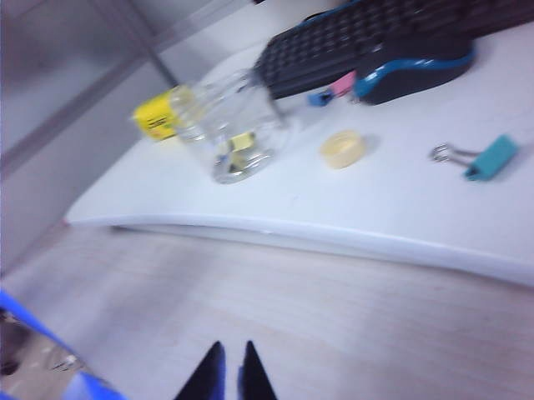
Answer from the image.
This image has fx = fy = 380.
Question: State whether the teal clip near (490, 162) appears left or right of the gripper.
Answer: right

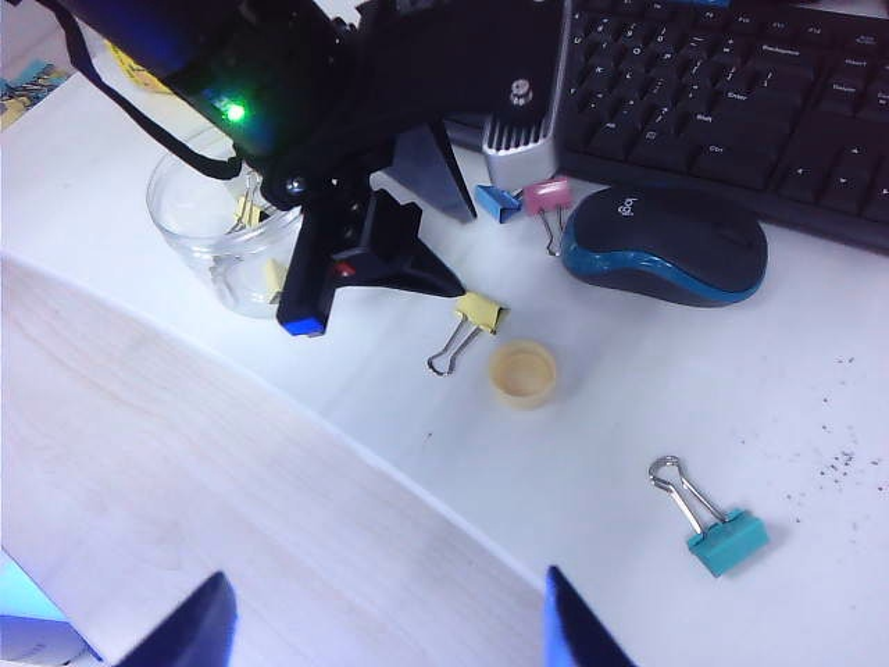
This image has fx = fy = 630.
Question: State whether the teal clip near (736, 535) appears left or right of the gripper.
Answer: right

